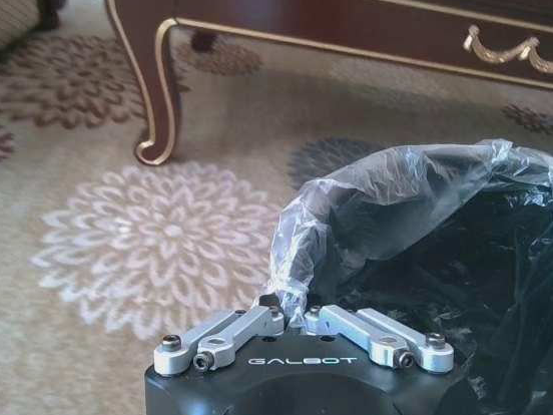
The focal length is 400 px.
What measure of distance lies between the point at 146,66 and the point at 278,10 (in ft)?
0.85

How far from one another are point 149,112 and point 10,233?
331mm

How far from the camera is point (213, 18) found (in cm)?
65.8

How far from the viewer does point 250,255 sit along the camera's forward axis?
718mm

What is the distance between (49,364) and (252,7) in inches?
24.09

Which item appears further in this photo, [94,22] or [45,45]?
[94,22]

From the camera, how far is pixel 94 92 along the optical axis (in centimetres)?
104.7

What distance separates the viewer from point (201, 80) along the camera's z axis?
120.7cm

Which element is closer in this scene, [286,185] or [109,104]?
[286,185]

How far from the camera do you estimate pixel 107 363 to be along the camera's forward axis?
529 millimetres

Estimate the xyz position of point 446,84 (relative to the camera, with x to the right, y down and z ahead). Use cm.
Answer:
(66.0, -47.8, 154.6)

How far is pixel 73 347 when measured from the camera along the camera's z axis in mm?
536

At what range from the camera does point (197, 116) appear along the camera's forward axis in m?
1.05

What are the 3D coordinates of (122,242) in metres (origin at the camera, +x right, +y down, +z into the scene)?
(-0.272, 0.061, 0.691)

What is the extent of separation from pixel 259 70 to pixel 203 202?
0.71m

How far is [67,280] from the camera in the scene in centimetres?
61.2

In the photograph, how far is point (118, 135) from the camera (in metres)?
0.92

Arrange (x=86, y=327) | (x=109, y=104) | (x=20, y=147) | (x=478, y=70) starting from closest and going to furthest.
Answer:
(x=86, y=327)
(x=478, y=70)
(x=20, y=147)
(x=109, y=104)

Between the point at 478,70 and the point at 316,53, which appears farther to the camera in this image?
the point at 316,53

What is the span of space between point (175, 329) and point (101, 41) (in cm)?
110.4

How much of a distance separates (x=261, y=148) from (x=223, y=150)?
0.10 m

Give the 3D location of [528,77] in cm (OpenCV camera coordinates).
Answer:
(46.3, -23.9, 73.2)

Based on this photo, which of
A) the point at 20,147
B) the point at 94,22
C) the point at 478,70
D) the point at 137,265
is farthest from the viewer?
the point at 94,22
